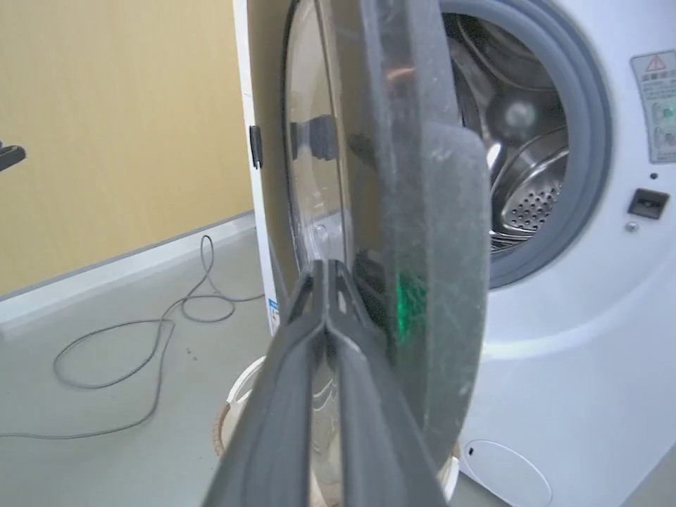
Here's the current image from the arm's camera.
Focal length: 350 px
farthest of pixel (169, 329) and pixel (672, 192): Pixel (169, 329).
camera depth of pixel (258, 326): 86.0 centimeters.
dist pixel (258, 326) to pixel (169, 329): 22.4 centimeters.
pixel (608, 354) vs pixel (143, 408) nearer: Pixel (608, 354).
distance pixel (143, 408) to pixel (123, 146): 67.8 centimeters.
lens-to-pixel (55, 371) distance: 72.3 centimeters.
